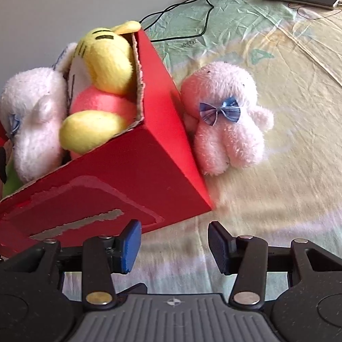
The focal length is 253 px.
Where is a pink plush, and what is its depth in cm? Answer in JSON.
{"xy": [225, 123], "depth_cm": 23.8}
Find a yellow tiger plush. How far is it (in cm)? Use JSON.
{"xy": [103, 59], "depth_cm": 17.6}
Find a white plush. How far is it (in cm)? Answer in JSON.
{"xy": [36, 126], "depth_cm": 17.9}
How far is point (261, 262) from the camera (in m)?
0.075
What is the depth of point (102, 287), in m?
0.061
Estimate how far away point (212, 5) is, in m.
0.489
